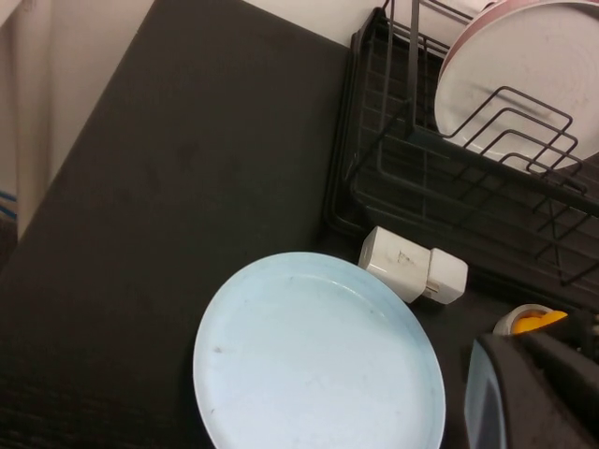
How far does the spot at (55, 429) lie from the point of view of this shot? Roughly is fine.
Estimated at 34 centimeters.
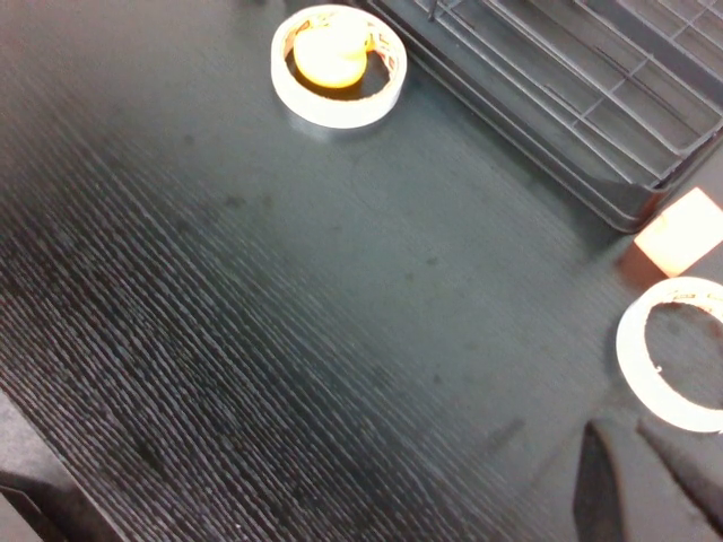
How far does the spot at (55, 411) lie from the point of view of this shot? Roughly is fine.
Estimated at 36 centimeters.
